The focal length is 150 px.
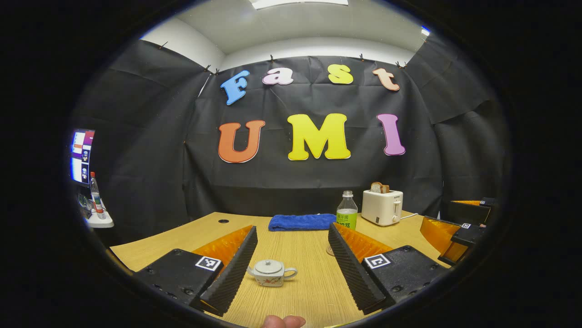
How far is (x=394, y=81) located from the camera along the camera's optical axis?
2.274 feet

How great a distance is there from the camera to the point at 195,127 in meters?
0.789

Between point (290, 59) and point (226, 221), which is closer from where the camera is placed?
point (226, 221)

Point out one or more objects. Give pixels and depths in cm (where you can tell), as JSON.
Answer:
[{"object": "white teapot", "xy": [271, 273], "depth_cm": 18.8}, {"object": "pale wood-grain table", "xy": [314, 291]}]

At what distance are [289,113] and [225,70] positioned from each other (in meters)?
0.831

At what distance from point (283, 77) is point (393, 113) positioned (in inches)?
30.99

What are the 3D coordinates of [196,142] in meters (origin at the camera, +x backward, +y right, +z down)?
(-0.779, -0.609, -0.184)

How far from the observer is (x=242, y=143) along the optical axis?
0.794 m

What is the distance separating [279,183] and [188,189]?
601mm

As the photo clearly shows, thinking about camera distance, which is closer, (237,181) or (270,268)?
(270,268)

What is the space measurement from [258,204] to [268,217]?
0.099m

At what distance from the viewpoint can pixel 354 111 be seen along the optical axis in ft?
2.418

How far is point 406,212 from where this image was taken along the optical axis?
535 millimetres

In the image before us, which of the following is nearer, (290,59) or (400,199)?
(400,199)

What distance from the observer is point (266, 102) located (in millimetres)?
820

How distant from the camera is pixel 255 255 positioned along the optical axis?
33.0 cm

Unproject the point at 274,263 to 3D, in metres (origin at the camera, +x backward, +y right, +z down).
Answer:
(-0.215, -0.031, 0.202)

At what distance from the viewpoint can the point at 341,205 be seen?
13.53 inches
